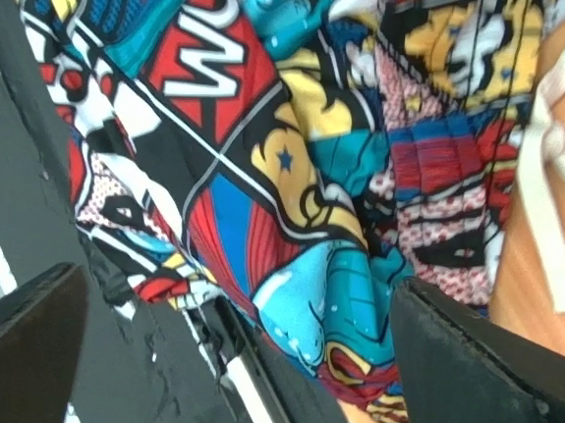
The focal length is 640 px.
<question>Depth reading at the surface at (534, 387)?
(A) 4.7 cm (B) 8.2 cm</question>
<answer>B</answer>
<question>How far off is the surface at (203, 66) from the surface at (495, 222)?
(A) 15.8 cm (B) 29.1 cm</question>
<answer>A</answer>
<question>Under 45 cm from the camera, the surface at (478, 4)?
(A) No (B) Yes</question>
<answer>B</answer>
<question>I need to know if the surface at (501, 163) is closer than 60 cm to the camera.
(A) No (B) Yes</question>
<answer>B</answer>
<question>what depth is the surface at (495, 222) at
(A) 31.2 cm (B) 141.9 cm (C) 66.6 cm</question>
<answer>A</answer>
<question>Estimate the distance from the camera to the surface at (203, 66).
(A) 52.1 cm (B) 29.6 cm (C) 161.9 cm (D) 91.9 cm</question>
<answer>B</answer>
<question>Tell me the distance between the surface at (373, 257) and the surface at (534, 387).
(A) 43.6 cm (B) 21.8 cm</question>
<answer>B</answer>
